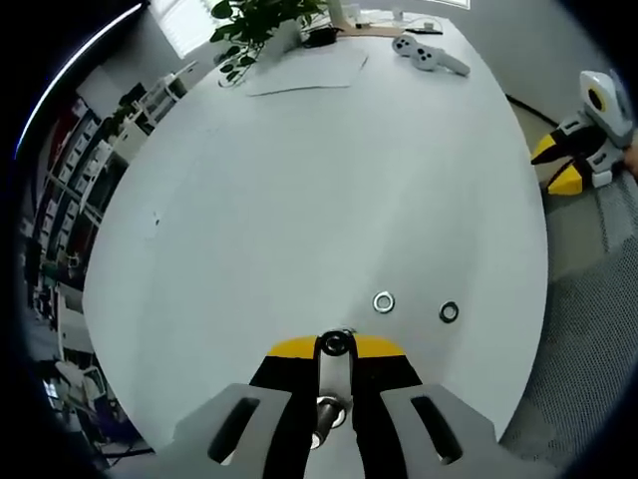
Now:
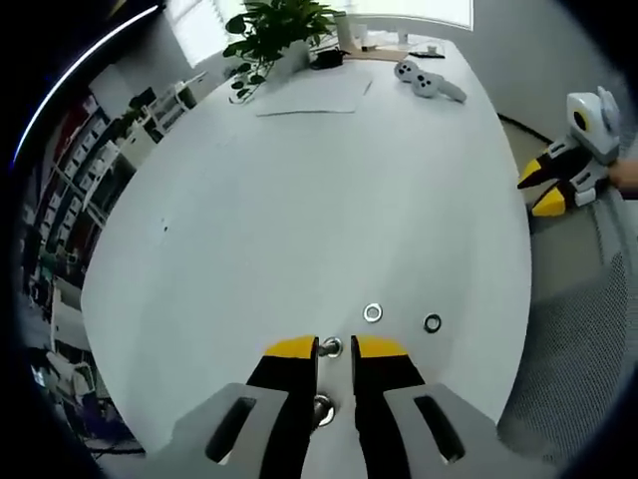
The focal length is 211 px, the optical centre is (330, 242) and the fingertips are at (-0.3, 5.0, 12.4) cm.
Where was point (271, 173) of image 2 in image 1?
[265, 153]
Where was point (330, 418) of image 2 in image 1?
[341, 420]
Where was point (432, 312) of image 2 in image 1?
[449, 299]
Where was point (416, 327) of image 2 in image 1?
[431, 317]
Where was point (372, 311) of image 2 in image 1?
[383, 301]
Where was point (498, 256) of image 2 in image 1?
[512, 238]
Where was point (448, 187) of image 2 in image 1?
[457, 162]
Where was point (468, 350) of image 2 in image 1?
[483, 341]
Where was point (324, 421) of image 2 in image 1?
[336, 423]
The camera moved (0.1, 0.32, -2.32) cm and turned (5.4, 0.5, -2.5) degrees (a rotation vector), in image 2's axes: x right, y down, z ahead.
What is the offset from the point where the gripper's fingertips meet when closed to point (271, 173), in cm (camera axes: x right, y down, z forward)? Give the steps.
Match in image 1: (265, 153)
Lens distortion: small
With the camera's turn undone = (265, 153) rotated by (-5.4, -0.5, 2.5) degrees = (269, 173)
Disparity in x = 269 - 271 = -2 px, too small to triangulate
Estimated depth ≈ 31.7 cm
Right of the camera ≈ -9.4 cm
Down from the camera ≈ -11.2 cm
From the fingertips = (right, down, depth) - fingertips = (-9.4, -11.2, 31.7) - (-0.3, 5.0, 12.4) = (-9.1, -16.2, 19.3) cm
Between the fingers? no
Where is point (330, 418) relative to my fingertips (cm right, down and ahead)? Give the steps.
Match in image 1: (341, 420)
Lens distortion: noticeable, but triangulation still works here
With the camera's turn undone = (341, 420) rotated by (-5.4, -0.5, 2.5) degrees = (331, 457)
Disparity in y = 457 - 418 = 39 px
Pixels from centre = 457 - 242 = 215 px
Depth = (focal length · move down - pixels from centre · move ahead) / disparity = (211 · 0.32 - 215 · (-2.32)) / 39 = (67.52 - (-498.8)) / 39 = 566.32 / 39 = 14.5 cm
Right of the camera ≈ 0.0 cm
Down from the camera ≈ 16.3 cm
From the fingertips = (right, down, depth) - fingertips = (0.0, 16.3, 14.5) - (-0.3, 5.0, 12.4) = (0.3, 11.3, 2.1) cm
Between the fingers? no
